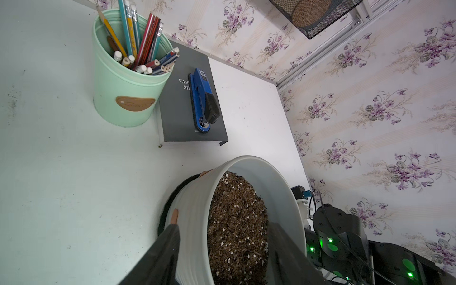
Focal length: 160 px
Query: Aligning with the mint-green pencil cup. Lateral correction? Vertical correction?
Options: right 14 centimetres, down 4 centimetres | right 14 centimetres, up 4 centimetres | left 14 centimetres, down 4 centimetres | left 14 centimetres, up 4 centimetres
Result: left 14 centimetres, up 4 centimetres
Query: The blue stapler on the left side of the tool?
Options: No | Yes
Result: Yes
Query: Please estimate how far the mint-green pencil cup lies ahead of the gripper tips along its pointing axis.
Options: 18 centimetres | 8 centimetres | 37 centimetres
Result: 18 centimetres
